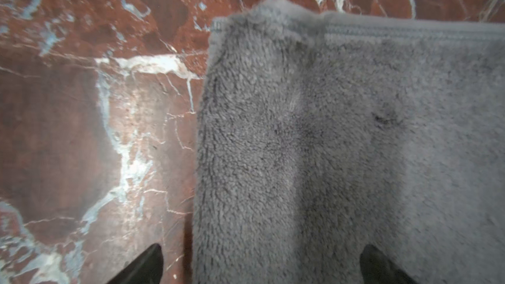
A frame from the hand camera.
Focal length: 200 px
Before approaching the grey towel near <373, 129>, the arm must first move 2.8 in to the right and 1.5 in up.
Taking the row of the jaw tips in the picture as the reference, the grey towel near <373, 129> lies above it.
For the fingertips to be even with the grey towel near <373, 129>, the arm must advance 1.9 in.
